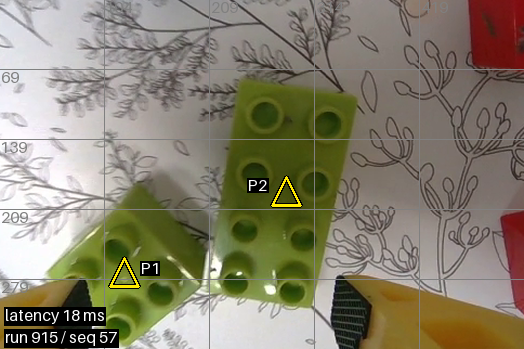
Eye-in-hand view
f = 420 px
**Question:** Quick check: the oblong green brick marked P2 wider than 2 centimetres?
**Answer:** Yes

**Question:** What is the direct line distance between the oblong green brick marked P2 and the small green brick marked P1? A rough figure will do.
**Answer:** 5 centimetres

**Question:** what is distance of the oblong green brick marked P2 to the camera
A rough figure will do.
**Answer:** 11 centimetres

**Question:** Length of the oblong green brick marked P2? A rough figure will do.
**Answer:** 6 centimetres

